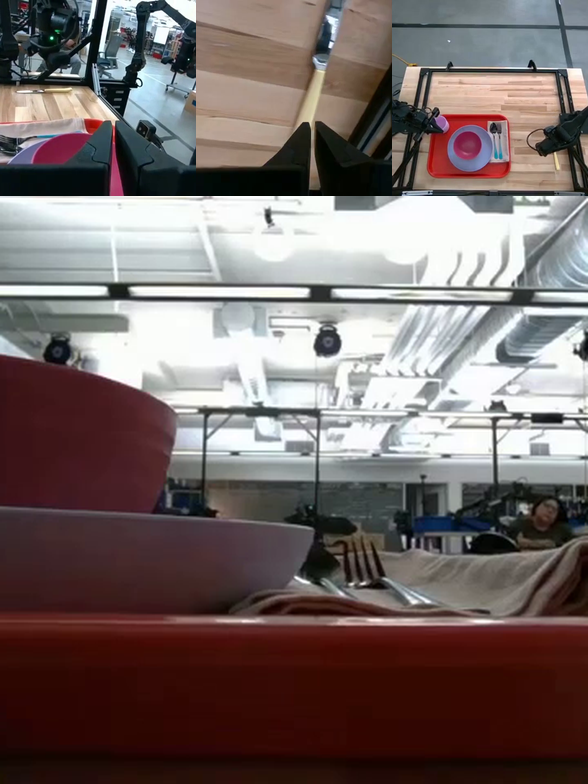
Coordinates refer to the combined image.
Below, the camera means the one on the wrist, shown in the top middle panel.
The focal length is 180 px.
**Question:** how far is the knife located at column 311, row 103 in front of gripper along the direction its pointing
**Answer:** 8.8 centimetres

